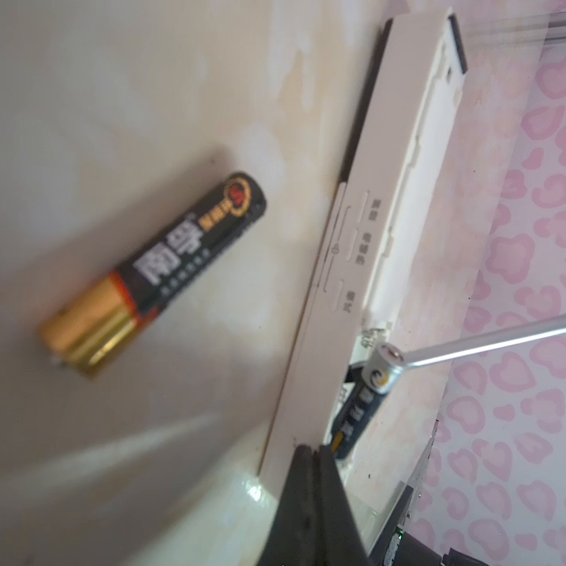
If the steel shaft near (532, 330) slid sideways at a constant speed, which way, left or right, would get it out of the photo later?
left
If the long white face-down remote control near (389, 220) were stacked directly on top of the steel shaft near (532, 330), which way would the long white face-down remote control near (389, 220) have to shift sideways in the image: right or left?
right
